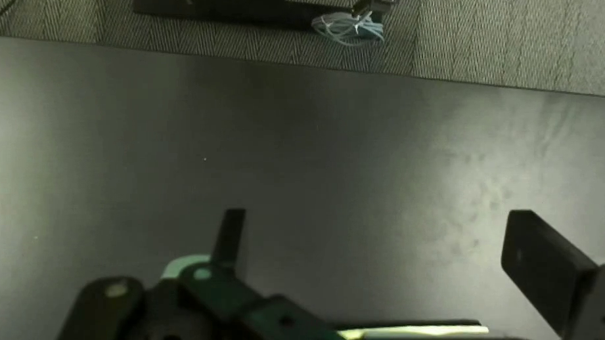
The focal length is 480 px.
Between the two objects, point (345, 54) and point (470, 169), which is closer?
point (470, 169)

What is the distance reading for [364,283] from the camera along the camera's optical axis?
0.593 m

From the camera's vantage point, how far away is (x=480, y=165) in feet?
1.932

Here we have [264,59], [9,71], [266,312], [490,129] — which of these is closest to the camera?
[266,312]

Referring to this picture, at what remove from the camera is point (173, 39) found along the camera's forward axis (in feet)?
3.789

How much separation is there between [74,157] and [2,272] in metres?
0.153

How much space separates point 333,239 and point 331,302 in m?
0.079

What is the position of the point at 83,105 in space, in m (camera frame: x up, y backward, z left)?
(0.069, -0.505, 0.234)

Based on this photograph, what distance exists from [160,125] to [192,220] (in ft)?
0.378

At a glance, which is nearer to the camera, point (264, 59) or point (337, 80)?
point (337, 80)

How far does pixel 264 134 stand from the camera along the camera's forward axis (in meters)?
0.555

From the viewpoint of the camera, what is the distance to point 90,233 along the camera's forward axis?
1.733 feet

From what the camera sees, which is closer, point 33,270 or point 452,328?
point 33,270

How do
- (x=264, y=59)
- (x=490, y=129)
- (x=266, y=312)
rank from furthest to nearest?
(x=264, y=59)
(x=490, y=129)
(x=266, y=312)

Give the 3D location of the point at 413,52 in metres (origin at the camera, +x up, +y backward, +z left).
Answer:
(0.304, -1.251, -0.286)

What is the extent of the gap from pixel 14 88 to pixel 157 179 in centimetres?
17.5

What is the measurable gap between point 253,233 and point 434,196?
222 mm

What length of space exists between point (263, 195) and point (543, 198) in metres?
0.344

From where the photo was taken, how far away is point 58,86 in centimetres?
50.0

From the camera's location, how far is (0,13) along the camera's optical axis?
43.25 inches

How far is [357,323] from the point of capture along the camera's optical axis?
60.0 centimetres

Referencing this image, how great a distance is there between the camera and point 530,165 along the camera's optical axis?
23.44 inches

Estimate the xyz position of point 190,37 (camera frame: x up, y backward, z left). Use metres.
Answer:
(0.325, -1.160, 0.272)
